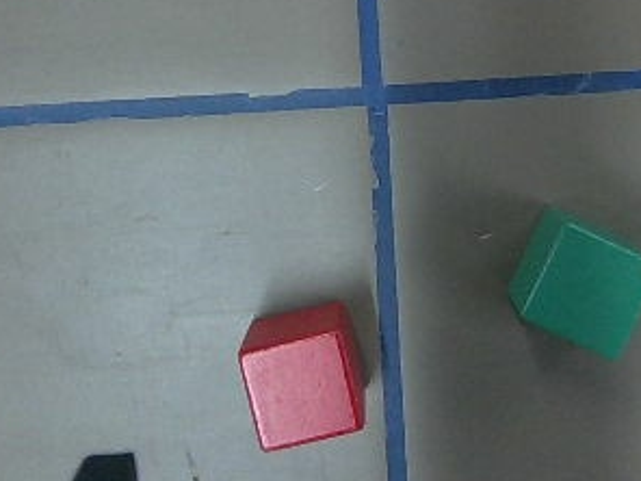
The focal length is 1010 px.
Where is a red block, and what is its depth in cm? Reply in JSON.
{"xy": [302, 371], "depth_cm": 45.9}
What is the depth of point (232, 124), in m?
0.50
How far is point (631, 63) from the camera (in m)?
0.49
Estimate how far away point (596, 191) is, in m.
0.50
